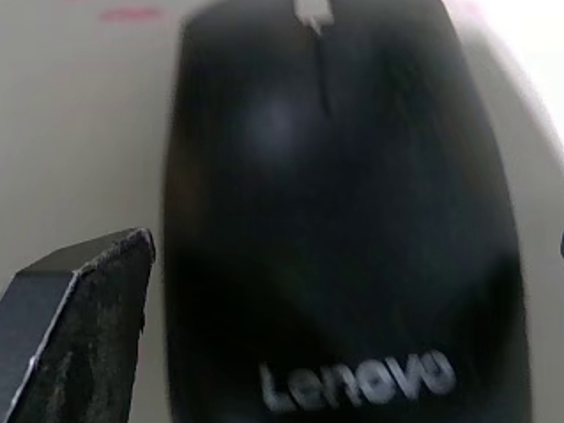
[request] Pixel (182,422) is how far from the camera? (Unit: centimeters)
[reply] Approximately 10.7 centimeters
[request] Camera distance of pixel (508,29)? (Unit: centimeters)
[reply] Approximately 15.7 centimeters
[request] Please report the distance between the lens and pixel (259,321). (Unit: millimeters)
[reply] Approximately 96 millimeters
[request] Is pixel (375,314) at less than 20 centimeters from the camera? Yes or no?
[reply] Yes
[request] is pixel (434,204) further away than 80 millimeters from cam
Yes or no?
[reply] Yes
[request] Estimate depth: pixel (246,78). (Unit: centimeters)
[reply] Approximately 11.6 centimeters
